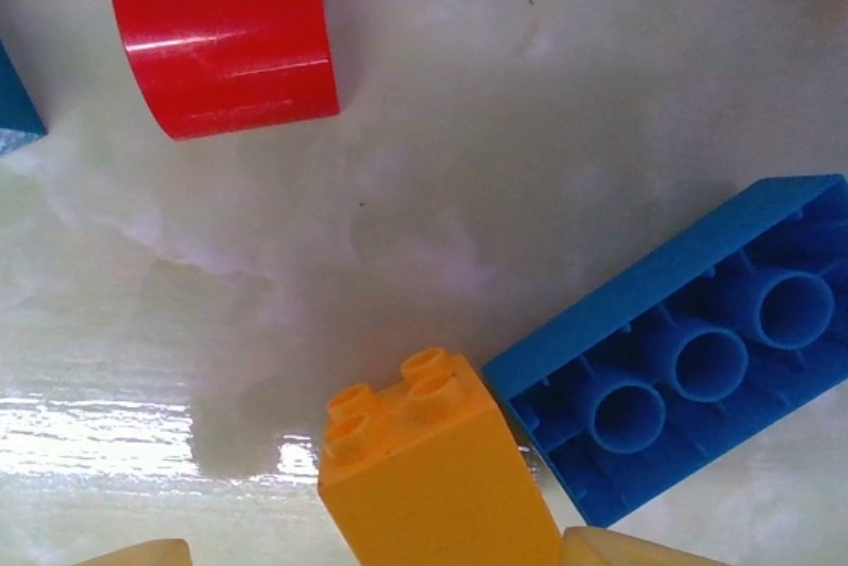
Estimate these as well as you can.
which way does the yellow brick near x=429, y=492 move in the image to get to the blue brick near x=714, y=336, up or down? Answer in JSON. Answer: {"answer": "up"}
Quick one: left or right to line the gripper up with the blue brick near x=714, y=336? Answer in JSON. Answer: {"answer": "right"}
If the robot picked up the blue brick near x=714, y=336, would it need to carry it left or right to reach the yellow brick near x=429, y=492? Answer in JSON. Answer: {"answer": "left"}
